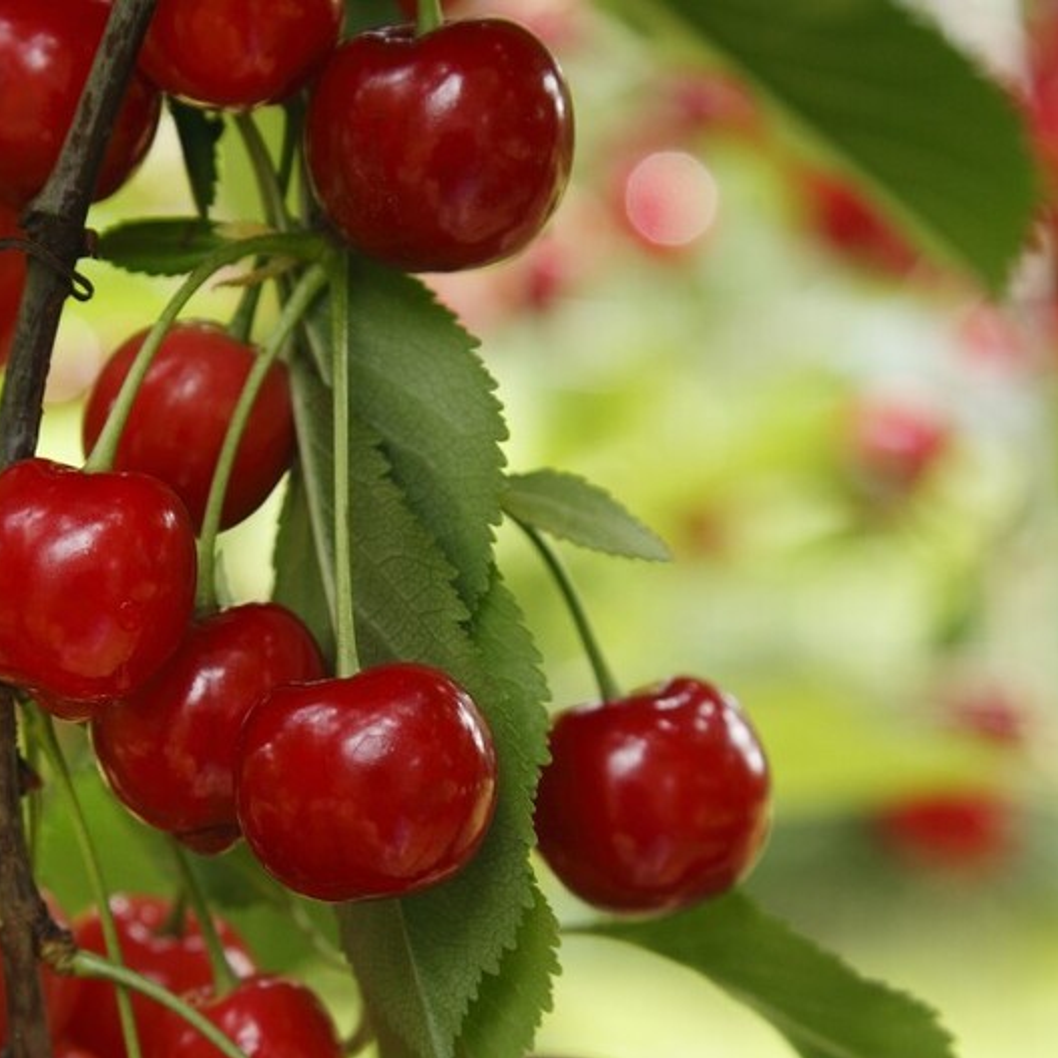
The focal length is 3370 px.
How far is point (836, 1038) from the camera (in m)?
0.304
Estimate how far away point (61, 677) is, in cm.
25.3
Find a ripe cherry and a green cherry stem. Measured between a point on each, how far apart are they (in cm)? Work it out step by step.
Ripe cherry: at (366, 783), depth ≈ 24.5 cm
Green cherry stem: at (575, 611), depth ≈ 30.0 cm
Gap in the image plane ≈ 2.5 cm
Depth gap = 30.0 - 24.5 = 5.5 cm
Total distance = sqrt(gap in the image plane^2 + depth gap^2) = sqrt(2.5^2 + 5.5^2) = 6.0 cm
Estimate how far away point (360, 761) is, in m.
0.244
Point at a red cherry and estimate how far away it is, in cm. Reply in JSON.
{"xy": [438, 143], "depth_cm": 26.1}
